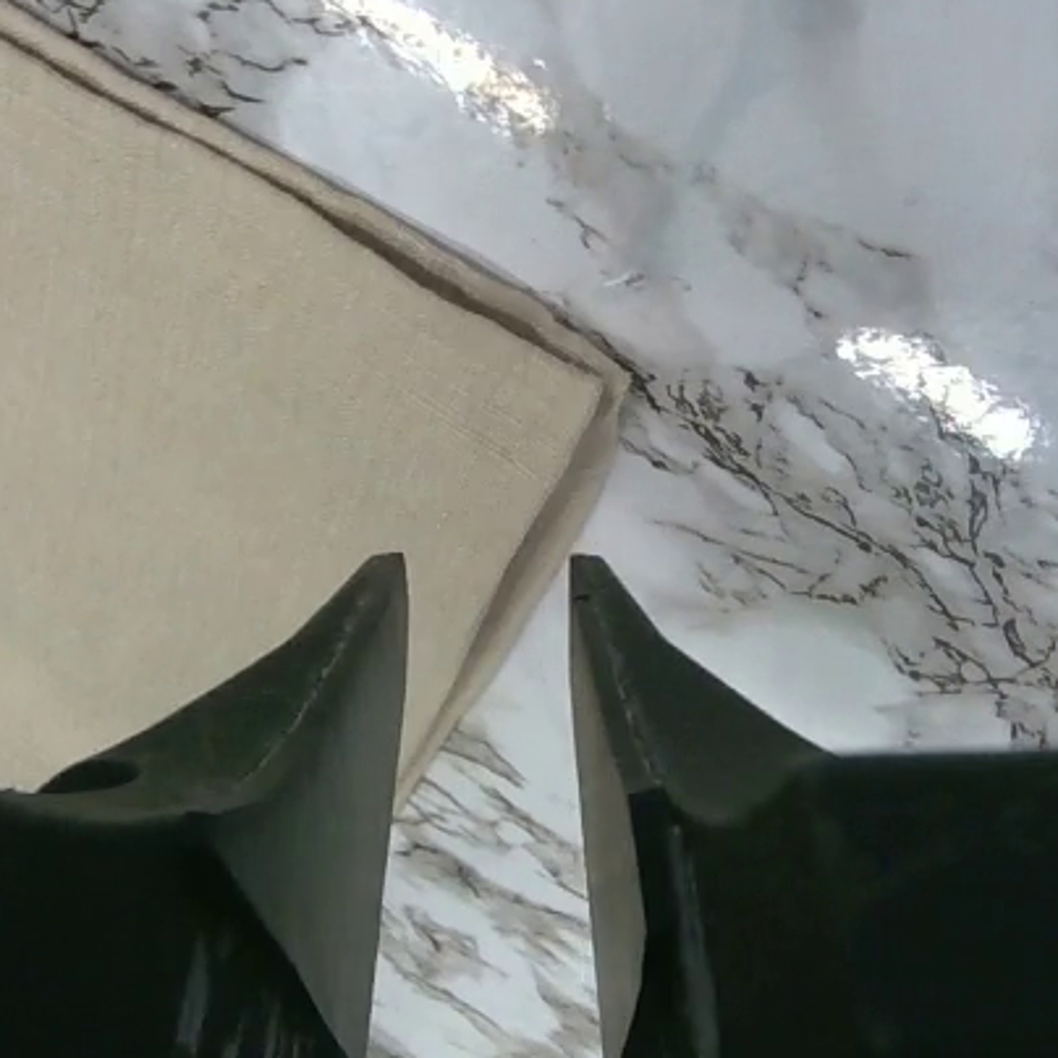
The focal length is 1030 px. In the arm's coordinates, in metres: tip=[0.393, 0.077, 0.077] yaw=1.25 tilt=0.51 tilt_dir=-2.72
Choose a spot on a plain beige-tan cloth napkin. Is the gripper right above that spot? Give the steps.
Plain beige-tan cloth napkin: at (64, 386)
Going straight down, the gripper lands at: (605, 401)
Gap right in the picture ≈ -0.136 m
Gap up in the picture ≈ -0.018 m
Picture right, in the arm's axes = (cos(yaw), sin(yaw)) = (cos(1.25), sin(1.25)) = (0.315, 0.949)
Picture up, in the arm's axes = (-sin(yaw), cos(yaw)) = (-0.949, 0.315)
Move = gap right · picture right + gap up · picture up = -0.136 · (0.315, 0.949) + (-0.018) · (-0.949, 0.315) = (-0.026, -0.135) m
New position = tip + move = (0.393, 0.077) + (-0.026, -0.135) = (0.367, -0.058) m
Length of the move = √((-0.026)² + (-0.135)²) = 0.137 m
Lined up (within 0.02 m)? 0.137 ≥ 0.02, so no
